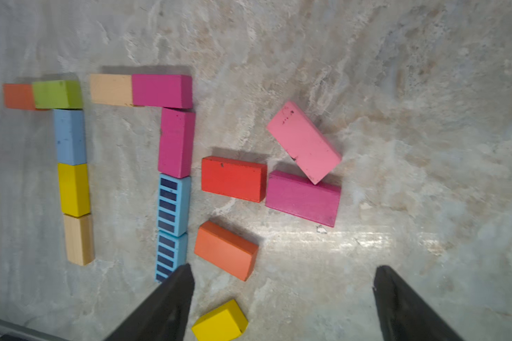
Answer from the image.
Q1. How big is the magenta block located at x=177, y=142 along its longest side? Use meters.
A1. 0.063 meters

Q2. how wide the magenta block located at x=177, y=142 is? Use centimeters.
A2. 3.2 centimeters

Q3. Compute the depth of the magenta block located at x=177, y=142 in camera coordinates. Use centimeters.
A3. 22.6 centimeters

